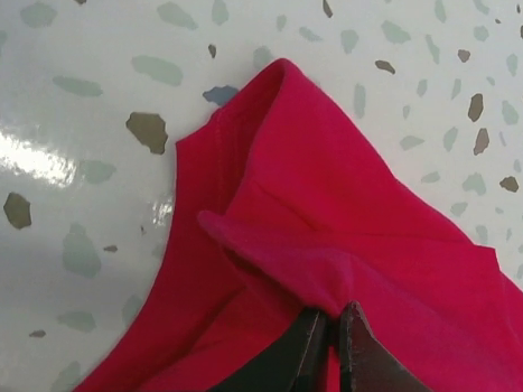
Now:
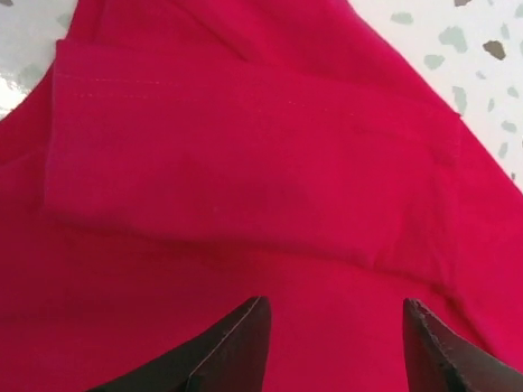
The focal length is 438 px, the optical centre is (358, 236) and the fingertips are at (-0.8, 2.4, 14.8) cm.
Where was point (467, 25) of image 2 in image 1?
[485, 169]
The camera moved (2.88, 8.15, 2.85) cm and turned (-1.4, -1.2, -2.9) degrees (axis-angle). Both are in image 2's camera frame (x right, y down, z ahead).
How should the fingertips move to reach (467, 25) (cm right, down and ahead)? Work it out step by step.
Same point in image 1: (485, 169)
Lens distortion: small
Corrected for the turn = (485, 169) rotated by (1.4, 1.2, 2.9) degrees = (499, 164)
Parallax in y = 164 − 25 = 139 px
Pixels from centre = 164 − 236 = -72 px
Depth = (focal length × move down − pixels from centre × move ahead) / parallax = (438 × 8.15 − (-72) × 2.85) / 139 = (3569.7 − (-205.2)) / 139 = 3774.9 / 139 = 27.2 cm
Right of the camera ≈ 6.8 cm
Down from the camera ≈ -13.3 cm
From the fingertips = (right, down, depth) − fingertips = (6.8, -13.3, 27.2) − (-0.8, 2.4, 14.8) = (7.6, -15.7, 12.4) cm
Would the fingertips close on that exact spot? no
